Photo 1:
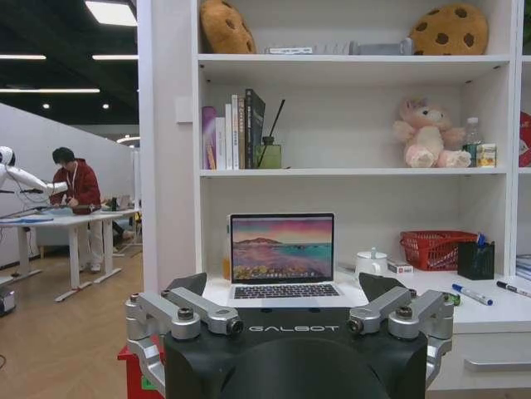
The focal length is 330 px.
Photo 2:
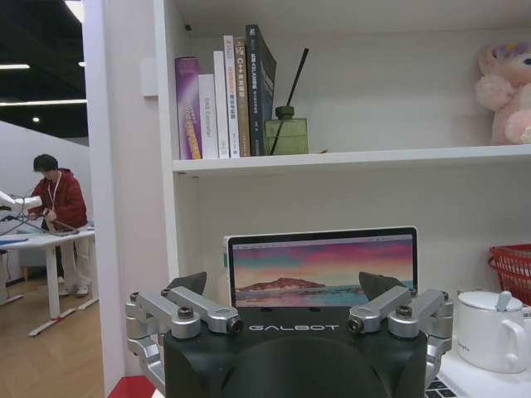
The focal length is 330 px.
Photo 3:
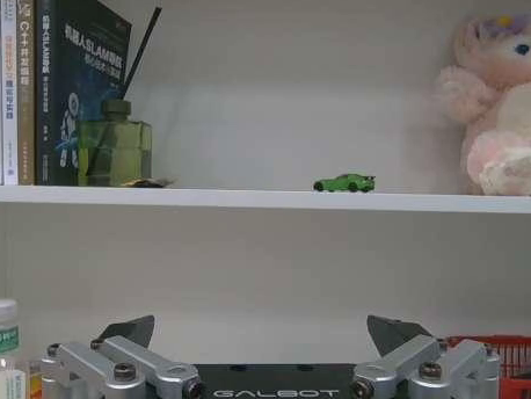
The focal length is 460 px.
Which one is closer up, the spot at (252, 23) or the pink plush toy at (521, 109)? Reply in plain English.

The pink plush toy at (521, 109), it seems.

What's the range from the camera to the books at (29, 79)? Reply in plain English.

I'd estimate 0.54 metres.

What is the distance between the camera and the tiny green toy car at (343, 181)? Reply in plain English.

I'd say 0.60 metres.

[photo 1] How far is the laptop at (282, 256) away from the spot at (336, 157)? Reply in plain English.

That's roughly 0.50 metres.

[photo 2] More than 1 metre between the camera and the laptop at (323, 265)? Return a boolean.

false

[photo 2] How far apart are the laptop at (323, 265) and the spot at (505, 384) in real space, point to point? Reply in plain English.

Somewhere around 0.29 metres.

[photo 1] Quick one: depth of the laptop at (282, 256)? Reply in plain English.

Close to 0.95 metres.

